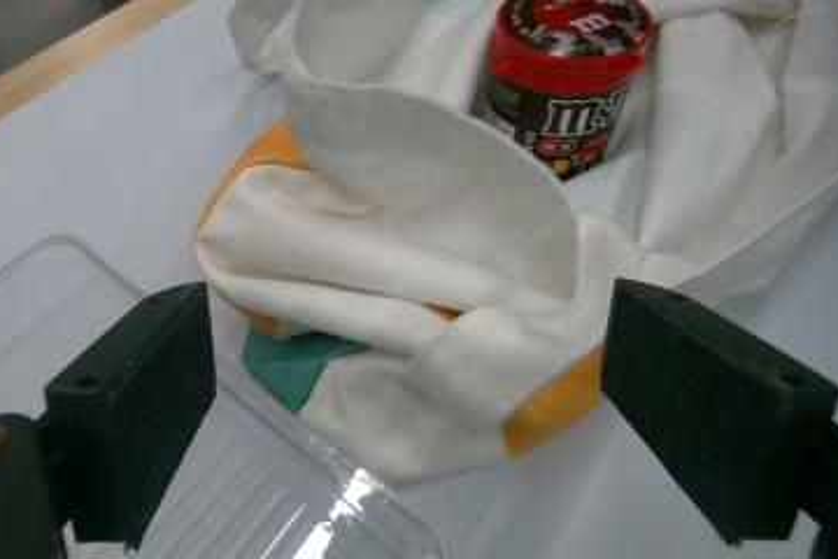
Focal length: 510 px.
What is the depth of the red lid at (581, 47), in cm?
20.0
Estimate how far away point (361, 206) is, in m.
0.192
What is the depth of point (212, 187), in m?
0.279
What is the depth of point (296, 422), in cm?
19.8
